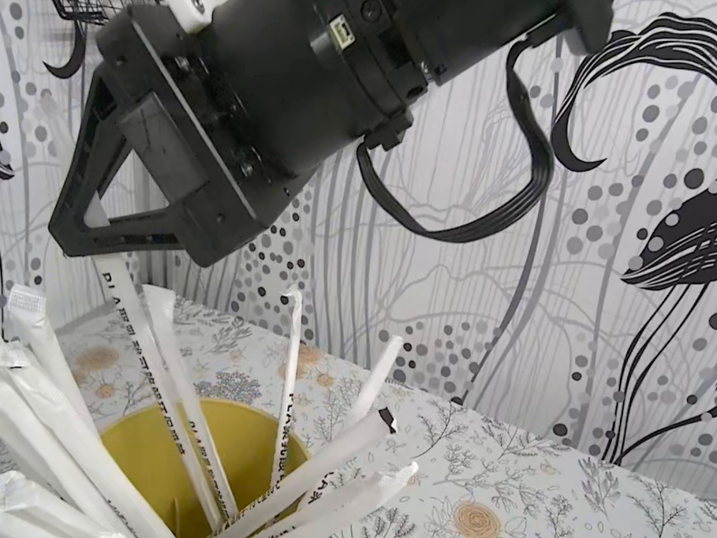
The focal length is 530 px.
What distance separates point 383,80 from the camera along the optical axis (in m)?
0.158

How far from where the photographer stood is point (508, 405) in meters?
0.616

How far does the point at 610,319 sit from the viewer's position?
545 mm

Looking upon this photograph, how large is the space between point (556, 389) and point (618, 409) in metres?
0.063

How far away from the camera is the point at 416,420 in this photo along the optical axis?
54.0 cm

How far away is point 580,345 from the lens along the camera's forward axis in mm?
565

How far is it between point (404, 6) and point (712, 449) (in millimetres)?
577

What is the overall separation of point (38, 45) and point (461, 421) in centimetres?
54.6

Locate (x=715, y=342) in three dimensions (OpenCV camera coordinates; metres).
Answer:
(0.334, 0.066, 0.513)

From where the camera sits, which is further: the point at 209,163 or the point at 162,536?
the point at 162,536

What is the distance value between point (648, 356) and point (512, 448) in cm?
16.1

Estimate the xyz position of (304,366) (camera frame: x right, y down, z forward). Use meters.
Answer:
(-0.061, 0.103, 0.589)

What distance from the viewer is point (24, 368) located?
0.170 m

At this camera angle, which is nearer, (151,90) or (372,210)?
(151,90)

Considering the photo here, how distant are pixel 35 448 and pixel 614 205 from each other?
1.629ft

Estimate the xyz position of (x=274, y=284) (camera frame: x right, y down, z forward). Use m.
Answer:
(-0.108, 0.020, 0.685)

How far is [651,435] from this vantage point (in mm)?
565

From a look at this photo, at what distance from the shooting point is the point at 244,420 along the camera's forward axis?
283 mm

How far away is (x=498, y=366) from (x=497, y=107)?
26.2 cm

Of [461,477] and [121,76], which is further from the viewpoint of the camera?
[461,477]

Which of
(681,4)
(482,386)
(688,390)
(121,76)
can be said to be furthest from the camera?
(482,386)

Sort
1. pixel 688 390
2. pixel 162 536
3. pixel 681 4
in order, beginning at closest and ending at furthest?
pixel 162 536, pixel 681 4, pixel 688 390

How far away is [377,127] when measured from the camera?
0.567 feet
